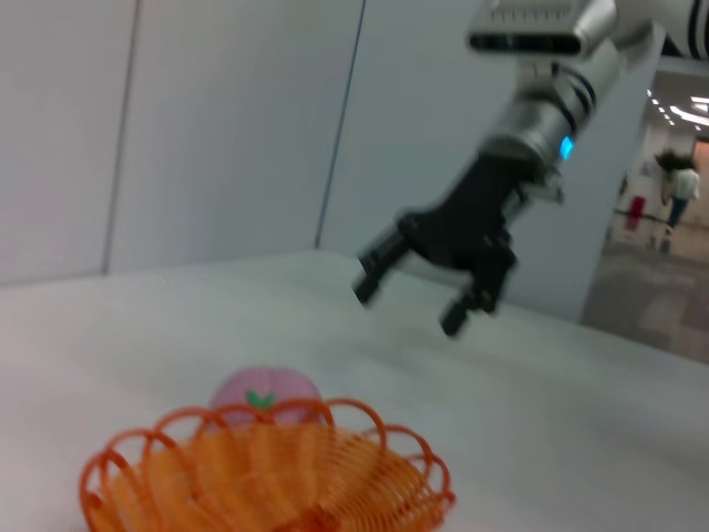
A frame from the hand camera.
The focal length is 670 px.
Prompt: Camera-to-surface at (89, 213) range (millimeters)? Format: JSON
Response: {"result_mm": 623}

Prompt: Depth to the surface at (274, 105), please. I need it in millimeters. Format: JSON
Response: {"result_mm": 813}

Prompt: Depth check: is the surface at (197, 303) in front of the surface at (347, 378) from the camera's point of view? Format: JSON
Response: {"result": false}

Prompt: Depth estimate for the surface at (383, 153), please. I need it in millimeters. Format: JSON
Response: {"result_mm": 946}

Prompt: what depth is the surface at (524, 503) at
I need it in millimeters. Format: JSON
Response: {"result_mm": 386}

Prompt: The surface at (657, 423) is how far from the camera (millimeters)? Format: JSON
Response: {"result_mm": 558}

